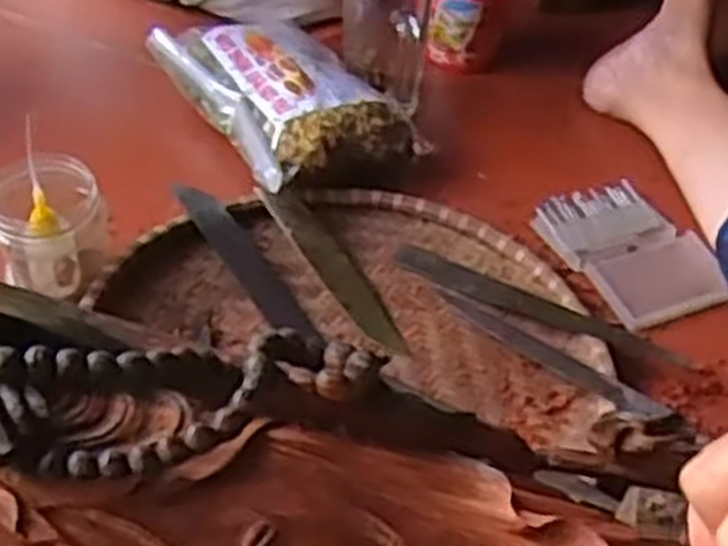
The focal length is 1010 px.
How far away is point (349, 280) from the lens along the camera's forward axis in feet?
2.342

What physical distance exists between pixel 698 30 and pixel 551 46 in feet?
0.465

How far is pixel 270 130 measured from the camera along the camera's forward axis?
2.542ft

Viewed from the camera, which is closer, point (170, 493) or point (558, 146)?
point (170, 493)

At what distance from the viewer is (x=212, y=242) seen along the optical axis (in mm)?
732

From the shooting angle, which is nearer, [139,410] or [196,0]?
[139,410]

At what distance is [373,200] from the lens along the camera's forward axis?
0.780 m

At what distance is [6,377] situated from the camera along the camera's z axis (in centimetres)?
29.7

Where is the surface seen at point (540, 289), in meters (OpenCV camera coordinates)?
(0.126, 0.012, 0.728)

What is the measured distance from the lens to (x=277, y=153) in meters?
0.761

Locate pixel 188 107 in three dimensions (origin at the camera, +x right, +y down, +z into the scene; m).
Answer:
(-0.155, -0.146, 0.891)

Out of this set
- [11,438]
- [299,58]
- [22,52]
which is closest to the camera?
[11,438]

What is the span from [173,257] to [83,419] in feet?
1.347

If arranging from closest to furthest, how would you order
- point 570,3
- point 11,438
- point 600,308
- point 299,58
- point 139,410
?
1. point 11,438
2. point 139,410
3. point 600,308
4. point 299,58
5. point 570,3

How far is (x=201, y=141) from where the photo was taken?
87.9cm

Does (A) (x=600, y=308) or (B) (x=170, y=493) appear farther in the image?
(A) (x=600, y=308)

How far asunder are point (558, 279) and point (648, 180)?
181 mm

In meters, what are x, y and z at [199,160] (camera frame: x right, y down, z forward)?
(-0.143, -0.098, 0.875)

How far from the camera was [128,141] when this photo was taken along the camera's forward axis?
88.5 centimetres

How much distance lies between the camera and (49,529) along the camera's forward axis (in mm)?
296

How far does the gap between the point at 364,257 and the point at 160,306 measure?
15.5 centimetres

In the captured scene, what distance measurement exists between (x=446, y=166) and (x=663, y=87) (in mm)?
203

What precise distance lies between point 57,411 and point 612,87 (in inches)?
26.78
